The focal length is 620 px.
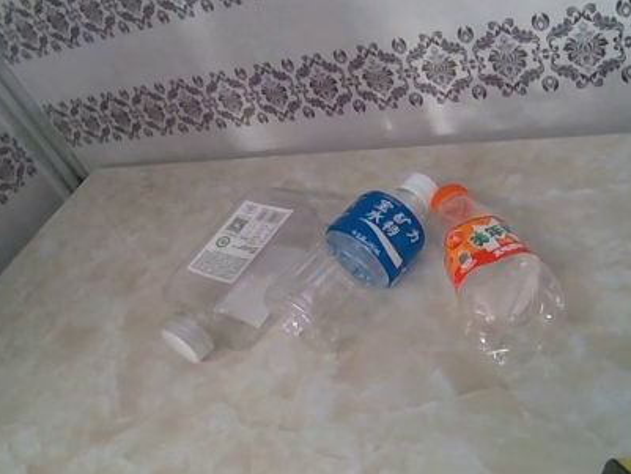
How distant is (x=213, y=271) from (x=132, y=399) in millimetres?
125

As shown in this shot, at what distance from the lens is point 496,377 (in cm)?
39.1

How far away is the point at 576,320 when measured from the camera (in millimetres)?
399

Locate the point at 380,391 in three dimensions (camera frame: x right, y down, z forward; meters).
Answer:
(0.043, 0.104, 0.416)

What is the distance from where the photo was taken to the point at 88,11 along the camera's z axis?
0.673m

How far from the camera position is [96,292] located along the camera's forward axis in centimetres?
63.8

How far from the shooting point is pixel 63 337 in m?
0.600

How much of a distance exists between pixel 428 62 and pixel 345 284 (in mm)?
217

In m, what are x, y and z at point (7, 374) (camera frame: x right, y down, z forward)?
(-0.305, 0.135, 0.593)

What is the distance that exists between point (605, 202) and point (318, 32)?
0.291m

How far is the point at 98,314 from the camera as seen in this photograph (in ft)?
1.993

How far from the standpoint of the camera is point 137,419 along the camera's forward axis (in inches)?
18.92

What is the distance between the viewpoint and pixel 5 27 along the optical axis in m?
0.742

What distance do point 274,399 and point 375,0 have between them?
34.0 centimetres

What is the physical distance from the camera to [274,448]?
0.413m

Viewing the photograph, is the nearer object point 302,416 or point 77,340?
point 302,416

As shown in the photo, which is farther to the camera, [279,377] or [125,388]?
[125,388]

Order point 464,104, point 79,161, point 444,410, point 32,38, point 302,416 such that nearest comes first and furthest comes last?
point 444,410 < point 302,416 < point 464,104 < point 32,38 < point 79,161

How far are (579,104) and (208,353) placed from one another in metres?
0.369

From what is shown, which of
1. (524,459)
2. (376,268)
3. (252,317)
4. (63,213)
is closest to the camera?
(524,459)

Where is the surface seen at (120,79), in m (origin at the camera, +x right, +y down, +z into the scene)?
(-0.232, -0.186, 0.730)

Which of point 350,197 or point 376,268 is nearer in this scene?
point 376,268

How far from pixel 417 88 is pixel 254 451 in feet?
1.160
